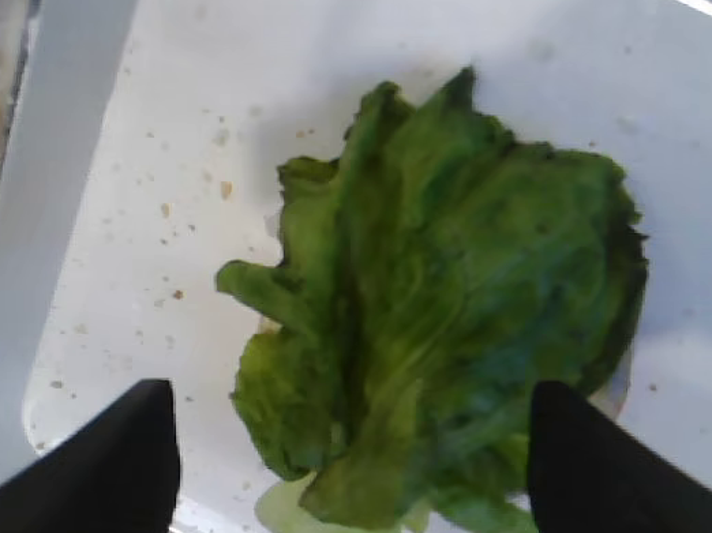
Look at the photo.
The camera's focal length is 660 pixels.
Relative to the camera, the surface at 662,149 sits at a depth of 15.0 centimeters.
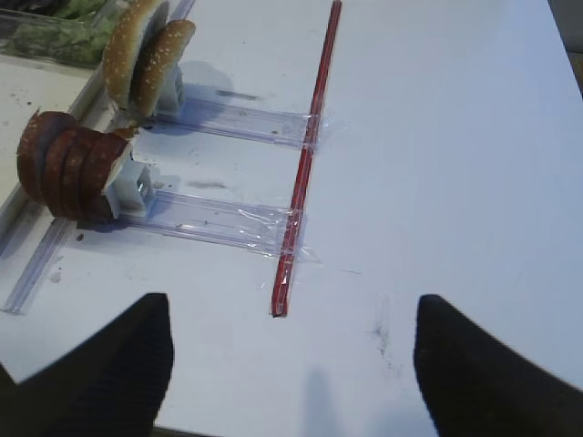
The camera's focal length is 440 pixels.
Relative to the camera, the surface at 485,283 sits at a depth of 32.1 centimeters.
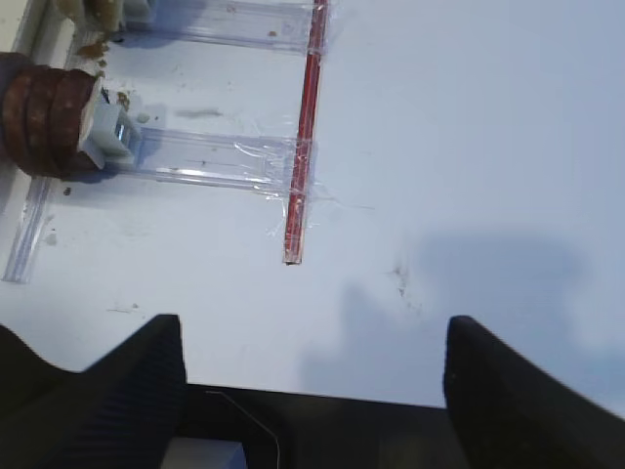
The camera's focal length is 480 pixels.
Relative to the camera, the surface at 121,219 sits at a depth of 30.5 centimeters.
